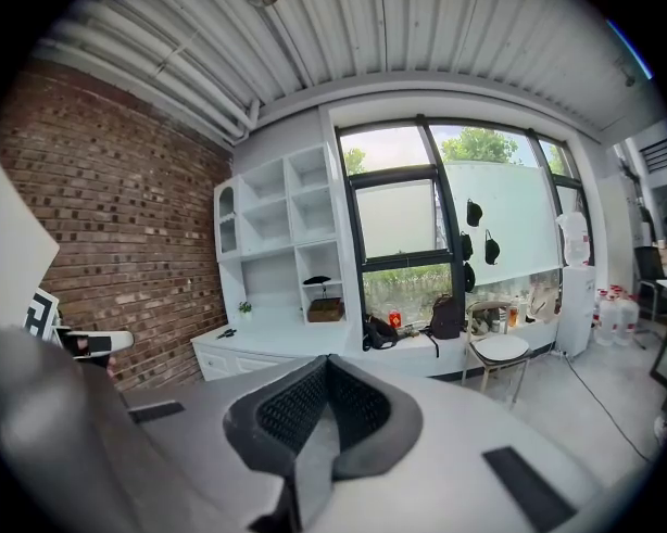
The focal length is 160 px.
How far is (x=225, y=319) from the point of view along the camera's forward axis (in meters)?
1.236

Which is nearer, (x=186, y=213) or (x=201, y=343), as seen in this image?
(x=201, y=343)

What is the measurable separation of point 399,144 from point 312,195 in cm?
122.2

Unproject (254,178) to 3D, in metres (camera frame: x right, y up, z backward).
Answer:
(-0.612, 0.695, -1.135)

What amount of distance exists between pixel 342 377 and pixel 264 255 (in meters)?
1.255

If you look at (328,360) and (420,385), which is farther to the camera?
(328,360)

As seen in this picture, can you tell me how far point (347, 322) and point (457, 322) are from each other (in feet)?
3.280

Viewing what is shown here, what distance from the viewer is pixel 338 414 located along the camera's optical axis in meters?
0.084

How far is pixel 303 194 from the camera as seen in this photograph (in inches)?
38.38

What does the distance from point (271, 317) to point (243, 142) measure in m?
1.851

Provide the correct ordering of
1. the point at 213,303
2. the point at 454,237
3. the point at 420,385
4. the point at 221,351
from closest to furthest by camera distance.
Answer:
the point at 420,385, the point at 221,351, the point at 213,303, the point at 454,237

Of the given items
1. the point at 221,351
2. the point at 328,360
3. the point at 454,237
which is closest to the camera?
the point at 328,360

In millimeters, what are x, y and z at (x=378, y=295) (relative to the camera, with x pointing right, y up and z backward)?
(431, -278, -1519)

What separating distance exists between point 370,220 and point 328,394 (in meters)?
1.568

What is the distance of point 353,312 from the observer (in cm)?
100.9

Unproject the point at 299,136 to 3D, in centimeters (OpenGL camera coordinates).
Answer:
(-31.3, 122.0, -129.9)

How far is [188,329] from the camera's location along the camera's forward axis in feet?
2.903

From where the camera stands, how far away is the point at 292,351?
25.13 inches

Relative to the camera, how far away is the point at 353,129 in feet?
4.886

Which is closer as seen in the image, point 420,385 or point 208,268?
point 420,385

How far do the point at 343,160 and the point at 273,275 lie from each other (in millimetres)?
1301

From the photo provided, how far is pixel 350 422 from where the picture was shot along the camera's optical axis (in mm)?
73

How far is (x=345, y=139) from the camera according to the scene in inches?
60.39
